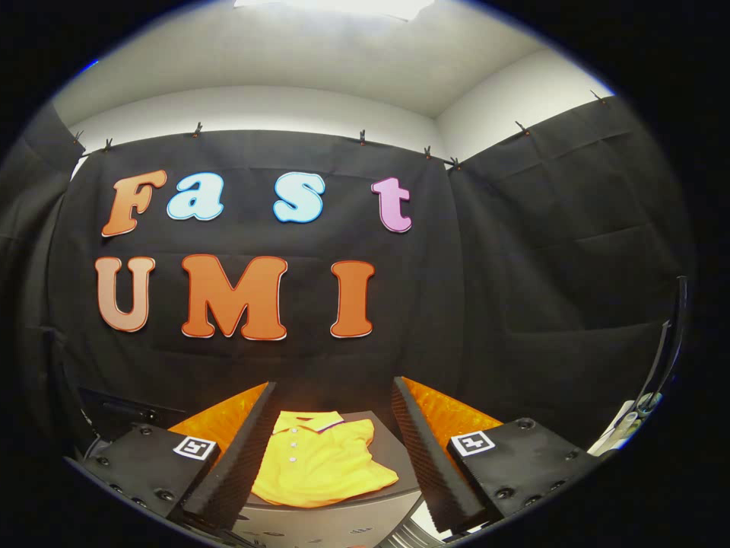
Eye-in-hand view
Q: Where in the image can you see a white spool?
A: White spool not found
Q: Given pixel x=337, y=367 and pixel x=498, y=151, return the one closer to the camera.
A: Pixel x=337, y=367
